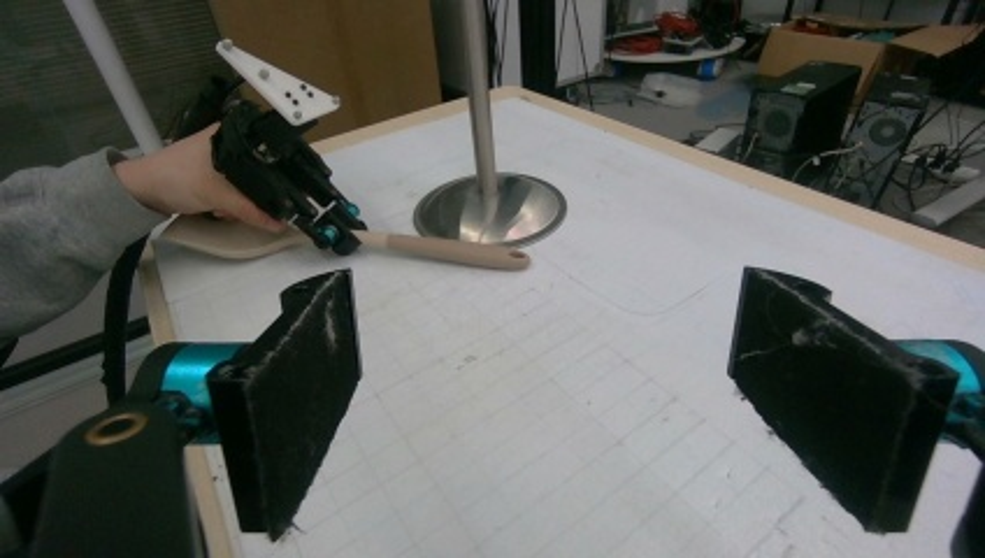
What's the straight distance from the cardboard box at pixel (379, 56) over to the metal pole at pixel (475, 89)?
173.3 centimeters.
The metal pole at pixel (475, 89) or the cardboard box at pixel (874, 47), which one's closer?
The metal pole.
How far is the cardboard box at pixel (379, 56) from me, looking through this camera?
194.3 centimeters.
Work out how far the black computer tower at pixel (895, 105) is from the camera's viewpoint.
144.2 centimeters.
